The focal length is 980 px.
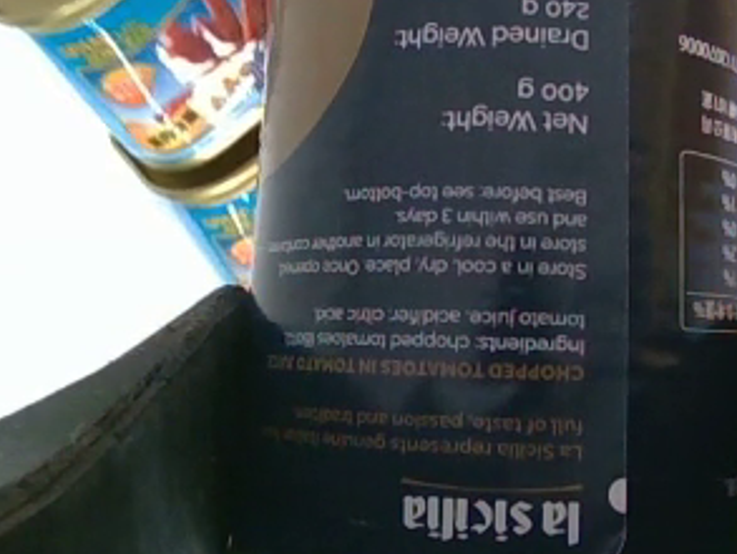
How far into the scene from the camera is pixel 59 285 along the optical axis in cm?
28.4

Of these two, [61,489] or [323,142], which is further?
[323,142]

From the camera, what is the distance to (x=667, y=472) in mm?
108

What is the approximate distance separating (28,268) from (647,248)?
8.12 inches

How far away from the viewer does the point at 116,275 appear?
29.2 centimetres

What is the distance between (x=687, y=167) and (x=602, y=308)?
22 millimetres

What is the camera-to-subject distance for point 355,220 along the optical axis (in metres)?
0.115

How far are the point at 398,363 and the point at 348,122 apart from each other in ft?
0.098

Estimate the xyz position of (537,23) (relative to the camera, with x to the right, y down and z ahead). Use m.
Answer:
(0.020, -0.029, 0.111)

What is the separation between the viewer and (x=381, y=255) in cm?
11.2

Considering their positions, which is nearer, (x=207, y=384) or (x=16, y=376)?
(x=207, y=384)

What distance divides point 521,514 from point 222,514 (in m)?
0.043

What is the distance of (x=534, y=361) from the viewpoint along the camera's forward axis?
0.106m

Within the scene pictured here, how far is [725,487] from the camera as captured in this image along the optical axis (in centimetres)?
11.4

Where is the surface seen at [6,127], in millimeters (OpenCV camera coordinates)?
(-89, -38, 255)

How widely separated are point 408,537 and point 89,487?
0.112 feet

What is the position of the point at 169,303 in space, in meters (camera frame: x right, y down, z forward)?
(-0.058, 0.007, 0.306)

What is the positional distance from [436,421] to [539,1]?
0.049 meters

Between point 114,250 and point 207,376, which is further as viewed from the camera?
point 114,250

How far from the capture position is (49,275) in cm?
28.1

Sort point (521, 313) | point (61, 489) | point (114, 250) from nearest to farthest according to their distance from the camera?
point (61, 489)
point (521, 313)
point (114, 250)

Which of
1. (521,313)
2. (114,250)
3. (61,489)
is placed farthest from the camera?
(114,250)

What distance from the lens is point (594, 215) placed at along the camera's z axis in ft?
0.357
